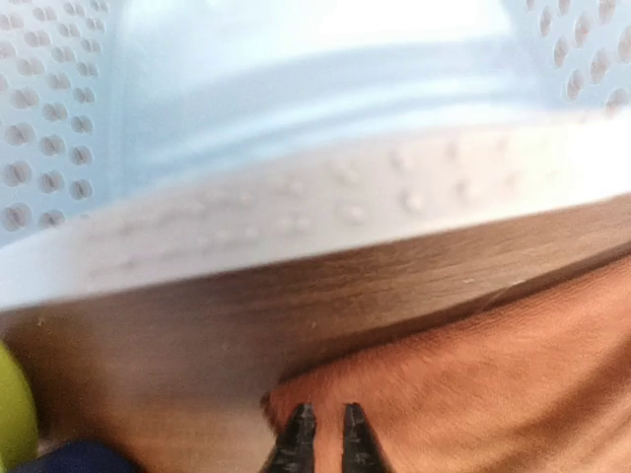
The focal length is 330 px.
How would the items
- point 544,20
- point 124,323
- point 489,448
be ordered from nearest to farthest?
1. point 544,20
2. point 489,448
3. point 124,323

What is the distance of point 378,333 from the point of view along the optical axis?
119 millimetres

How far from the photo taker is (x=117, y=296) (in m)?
0.133

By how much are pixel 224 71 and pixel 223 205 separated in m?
0.120

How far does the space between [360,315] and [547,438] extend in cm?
10.6

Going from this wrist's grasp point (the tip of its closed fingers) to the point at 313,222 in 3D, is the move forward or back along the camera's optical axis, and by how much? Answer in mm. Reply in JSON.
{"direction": "back", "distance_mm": 57}

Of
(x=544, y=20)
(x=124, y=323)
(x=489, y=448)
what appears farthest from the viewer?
(x=124, y=323)

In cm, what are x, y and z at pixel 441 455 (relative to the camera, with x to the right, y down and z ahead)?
(4.9, 8.7, 11.3)

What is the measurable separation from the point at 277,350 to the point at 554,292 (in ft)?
0.373

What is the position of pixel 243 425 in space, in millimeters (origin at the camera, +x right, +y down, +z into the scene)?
(-34, 75, 123)

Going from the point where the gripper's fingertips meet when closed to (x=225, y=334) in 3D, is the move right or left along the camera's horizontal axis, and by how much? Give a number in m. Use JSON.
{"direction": "left", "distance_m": 0.040}

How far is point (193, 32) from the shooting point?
0.130 meters

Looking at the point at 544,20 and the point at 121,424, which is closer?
the point at 544,20

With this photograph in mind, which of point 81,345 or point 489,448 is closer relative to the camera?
point 489,448

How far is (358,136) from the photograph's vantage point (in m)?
0.120

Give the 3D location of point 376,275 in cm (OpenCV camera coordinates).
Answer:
(1.9, 1.1, 12.0)

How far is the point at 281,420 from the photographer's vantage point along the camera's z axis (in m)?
0.122

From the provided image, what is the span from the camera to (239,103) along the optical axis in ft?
0.413

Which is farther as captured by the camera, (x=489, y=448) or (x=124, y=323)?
(x=124, y=323)

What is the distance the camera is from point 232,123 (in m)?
0.126

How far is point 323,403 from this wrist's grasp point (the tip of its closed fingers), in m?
0.028

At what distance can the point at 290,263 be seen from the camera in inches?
4.86

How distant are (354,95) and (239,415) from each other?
13.9 centimetres

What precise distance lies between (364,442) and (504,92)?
0.446ft

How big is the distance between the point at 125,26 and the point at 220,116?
96 mm

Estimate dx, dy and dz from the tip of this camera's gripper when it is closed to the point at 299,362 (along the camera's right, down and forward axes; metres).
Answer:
(-0.010, -0.009, 0.029)

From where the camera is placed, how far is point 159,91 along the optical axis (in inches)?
5.15
